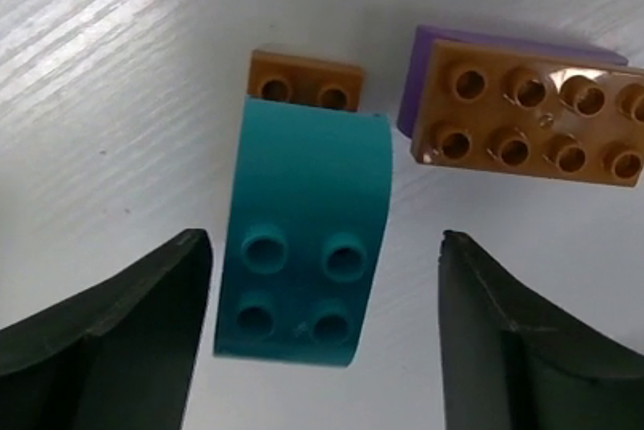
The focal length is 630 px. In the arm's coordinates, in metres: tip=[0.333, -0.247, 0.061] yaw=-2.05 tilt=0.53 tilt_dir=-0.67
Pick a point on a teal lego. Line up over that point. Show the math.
Teal lego: at (306, 250)
Going straight down, the gripper lands at: (308, 246)
Gap right in the picture ≈ -0.001 m
Gap up in the picture ≈ 0.009 m
Picture right, in the arm's axes = (cos(yaw), sin(yaw)) = (cos(-2.05), sin(-2.05)) = (-0.461, -0.887)
Picture up, in the arm's axes = (-sin(yaw), cos(yaw)) = (0.887, -0.461)
Move = gap right × picture right + gap up × picture up = -0.001 × (-0.461, -0.887) + 0.009 × (0.887, -0.461) = (0.008, -0.003) m
Target = tip + move = (0.333, -0.247) + (0.008, -0.003) = (0.341, -0.250) m
Distance to move = √(0.008² + (-0.003)²) = 0.009 m
Lined up before the move (within 0.02 m)? 0.009 < 0.02, so yes
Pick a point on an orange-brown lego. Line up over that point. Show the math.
Orange-brown lego: at (542, 125)
Going straight down, the gripper lands at: (308, 246)
Gap right in the picture ≈ 0.061 m
Gap up in the picture ≈ 0.024 m
Picture right, in the arm's axes = (cos(yaw), sin(yaw)) = (cos(-2.05), sin(-2.05)) = (-0.461, -0.887)
Picture up, in the arm's axes = (-sin(yaw), cos(yaw)) = (0.887, -0.461)
Move = gap right × picture right + gap up × picture up = 0.061 × (-0.461, -0.887) + 0.024 × (0.887, -0.461) = (-0.007, -0.065) m
Target = tip + move = (0.333, -0.247) + (-0.007, -0.065) = (0.326, -0.312) m
Distance to move = √((-0.007)² + (-0.065)²) = 0.065 m
Lined up before the move (within 0.02 m)? 0.065 ≥ 0.02, so no
